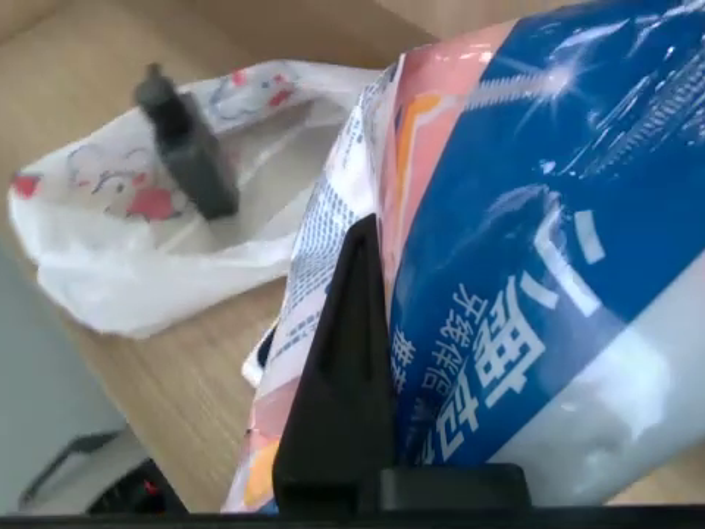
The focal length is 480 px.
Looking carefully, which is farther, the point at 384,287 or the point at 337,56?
the point at 337,56

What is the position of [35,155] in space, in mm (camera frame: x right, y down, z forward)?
(-338, -117, 514)

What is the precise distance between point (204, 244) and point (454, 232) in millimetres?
400

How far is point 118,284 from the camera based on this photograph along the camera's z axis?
35.5 centimetres

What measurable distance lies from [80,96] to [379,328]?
1.964 ft

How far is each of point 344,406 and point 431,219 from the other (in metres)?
0.03

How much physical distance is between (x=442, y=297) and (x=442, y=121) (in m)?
0.03

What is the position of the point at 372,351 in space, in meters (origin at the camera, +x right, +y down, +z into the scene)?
(0.003, 0.014, 0.080)

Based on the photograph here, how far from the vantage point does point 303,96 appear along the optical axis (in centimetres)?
46.0

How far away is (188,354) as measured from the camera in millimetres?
397

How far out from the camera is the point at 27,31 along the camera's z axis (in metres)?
0.61

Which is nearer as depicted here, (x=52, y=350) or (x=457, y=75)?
(x=457, y=75)

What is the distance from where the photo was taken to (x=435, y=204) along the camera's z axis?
0.07m

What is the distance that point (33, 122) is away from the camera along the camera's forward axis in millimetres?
537

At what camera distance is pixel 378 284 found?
0.09m

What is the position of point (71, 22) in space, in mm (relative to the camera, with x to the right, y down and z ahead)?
(-358, -308, 611)

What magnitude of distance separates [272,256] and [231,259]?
0.106 feet

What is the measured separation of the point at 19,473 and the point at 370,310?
1387 mm

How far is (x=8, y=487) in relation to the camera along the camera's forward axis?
1.11m

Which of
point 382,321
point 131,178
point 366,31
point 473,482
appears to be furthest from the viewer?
point 366,31

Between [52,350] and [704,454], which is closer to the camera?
[704,454]

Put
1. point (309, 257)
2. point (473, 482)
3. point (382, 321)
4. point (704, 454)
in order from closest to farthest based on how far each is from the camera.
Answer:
point (473, 482), point (382, 321), point (309, 257), point (704, 454)

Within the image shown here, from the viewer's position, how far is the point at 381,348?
3.16 inches
